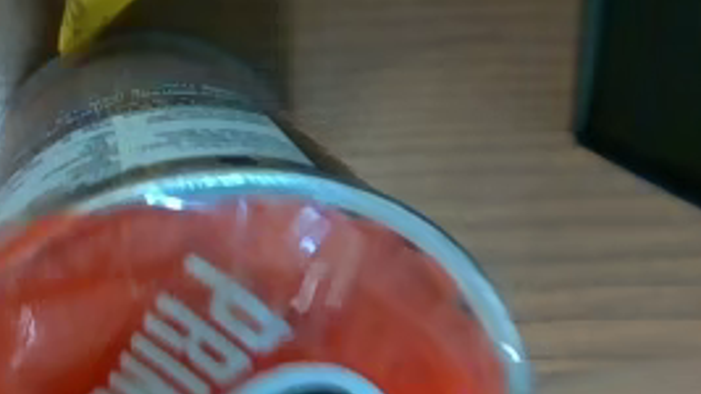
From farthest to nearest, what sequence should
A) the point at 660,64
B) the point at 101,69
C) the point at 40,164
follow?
the point at 660,64
the point at 101,69
the point at 40,164

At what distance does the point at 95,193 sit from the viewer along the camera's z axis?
0.270ft

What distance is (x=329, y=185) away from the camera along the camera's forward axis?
0.086 metres

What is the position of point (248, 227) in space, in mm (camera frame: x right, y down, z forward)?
(-10, 3, 84)

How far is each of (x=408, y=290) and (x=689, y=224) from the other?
0.498 ft

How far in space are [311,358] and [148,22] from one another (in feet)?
0.335

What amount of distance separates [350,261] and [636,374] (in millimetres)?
166

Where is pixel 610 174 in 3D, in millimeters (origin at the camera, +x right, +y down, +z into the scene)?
(58, -5, 213)

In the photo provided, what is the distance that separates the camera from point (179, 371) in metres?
0.086

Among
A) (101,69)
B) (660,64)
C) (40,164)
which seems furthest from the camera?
(660,64)

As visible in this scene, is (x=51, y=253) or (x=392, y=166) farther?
(x=392, y=166)

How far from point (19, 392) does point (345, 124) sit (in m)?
0.117

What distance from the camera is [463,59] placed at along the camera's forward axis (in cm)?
19.2

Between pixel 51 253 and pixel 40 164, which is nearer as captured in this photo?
pixel 51 253

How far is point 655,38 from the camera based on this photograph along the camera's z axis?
0.185 metres

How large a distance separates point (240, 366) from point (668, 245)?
16.1cm

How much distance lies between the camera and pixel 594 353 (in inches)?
8.97

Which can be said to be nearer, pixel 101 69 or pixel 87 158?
pixel 87 158

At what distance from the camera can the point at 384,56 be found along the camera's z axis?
0.613 feet

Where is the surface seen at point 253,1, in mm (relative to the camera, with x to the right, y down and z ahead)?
(-20, -40, 174)

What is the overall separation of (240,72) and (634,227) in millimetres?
107

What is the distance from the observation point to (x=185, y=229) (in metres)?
0.083

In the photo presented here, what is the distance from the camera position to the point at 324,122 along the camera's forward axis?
0.188 metres
